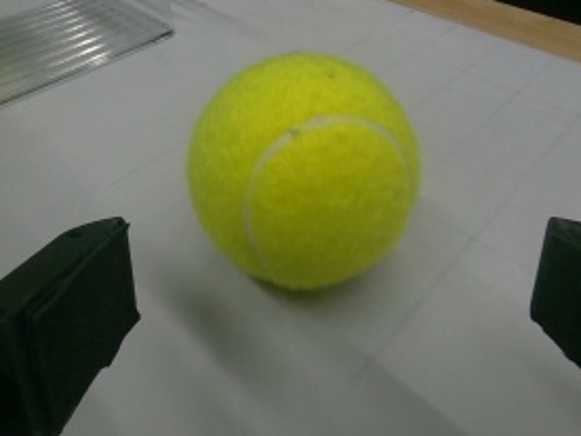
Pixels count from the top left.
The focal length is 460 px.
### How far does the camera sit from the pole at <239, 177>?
This photo doesn't show any pole.

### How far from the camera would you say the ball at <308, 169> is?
0.105 m

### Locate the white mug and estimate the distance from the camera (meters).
I'd need a view that shows the white mug, and this one doesn't.

